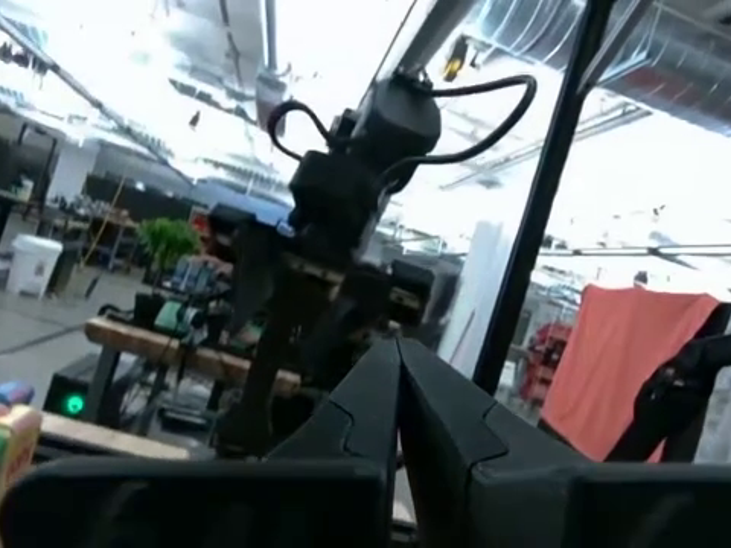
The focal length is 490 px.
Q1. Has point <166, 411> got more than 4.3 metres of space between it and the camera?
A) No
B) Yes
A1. A

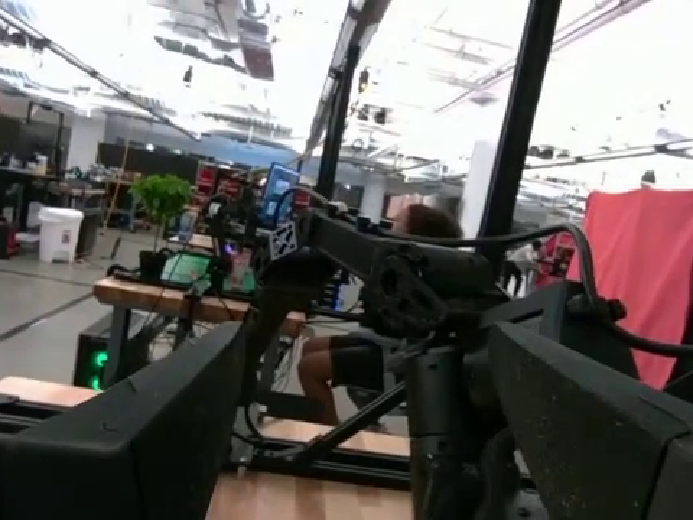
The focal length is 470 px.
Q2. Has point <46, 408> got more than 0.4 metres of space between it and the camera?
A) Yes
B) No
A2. A

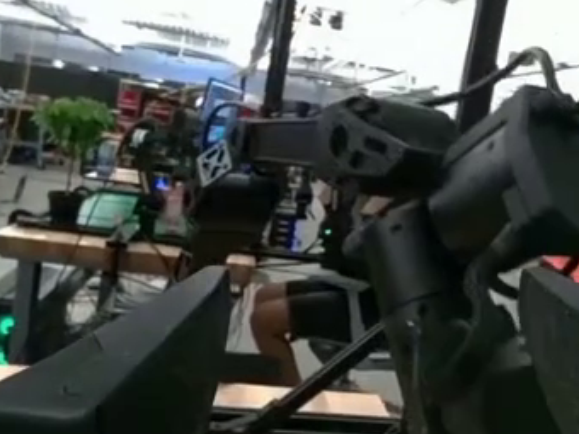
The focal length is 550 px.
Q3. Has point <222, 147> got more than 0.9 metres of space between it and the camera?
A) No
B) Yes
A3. A

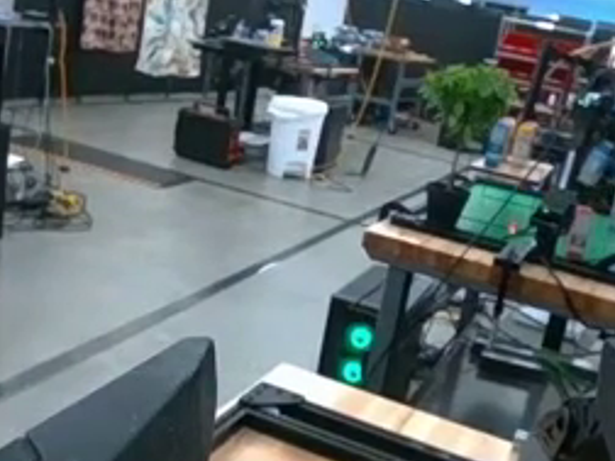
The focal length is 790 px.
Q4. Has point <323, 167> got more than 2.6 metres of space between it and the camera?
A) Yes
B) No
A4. A

